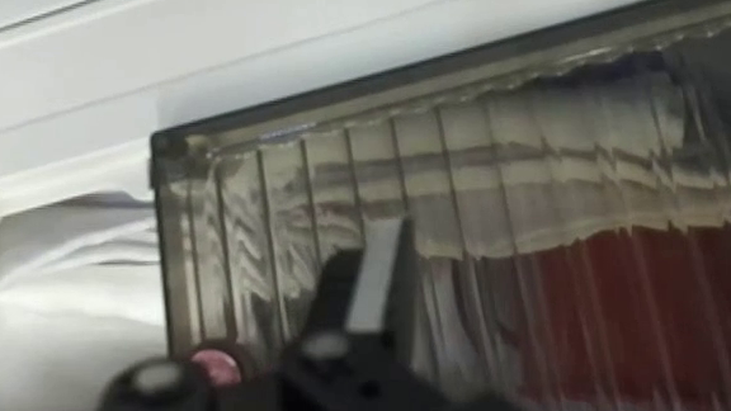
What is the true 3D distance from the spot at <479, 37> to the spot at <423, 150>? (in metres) 0.035
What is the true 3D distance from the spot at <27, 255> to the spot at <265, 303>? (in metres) 0.077
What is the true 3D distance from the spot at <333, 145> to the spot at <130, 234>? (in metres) 0.072
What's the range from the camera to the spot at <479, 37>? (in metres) 0.215
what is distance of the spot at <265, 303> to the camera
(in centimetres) 24.3
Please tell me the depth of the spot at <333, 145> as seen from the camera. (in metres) 0.241
